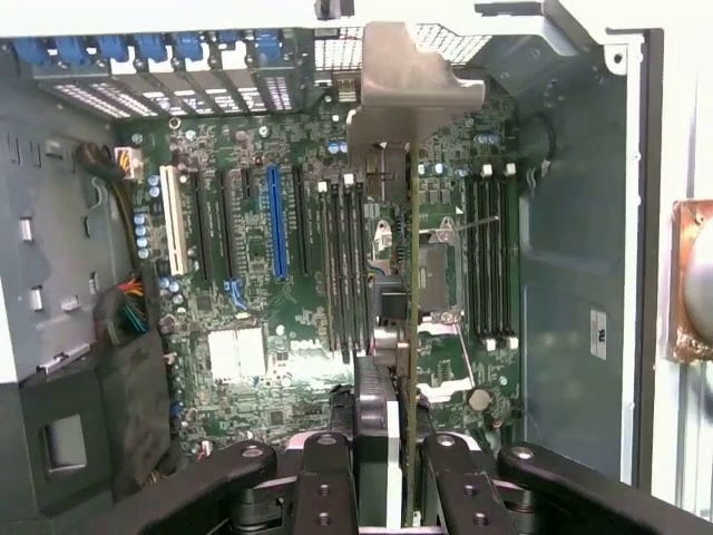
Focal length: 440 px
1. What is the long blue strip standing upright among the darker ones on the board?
It is an expansion card slot.
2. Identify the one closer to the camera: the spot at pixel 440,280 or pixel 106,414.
pixel 106,414
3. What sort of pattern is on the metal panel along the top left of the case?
It has rows of small ventilation holes.
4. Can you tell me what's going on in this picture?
A black gripper is holding a circuit board edge-on over the inside of an open computer case with a motherboard in it.
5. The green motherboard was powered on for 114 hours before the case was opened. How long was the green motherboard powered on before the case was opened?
It was powered on for 114 hours.
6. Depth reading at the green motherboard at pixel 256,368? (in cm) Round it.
37
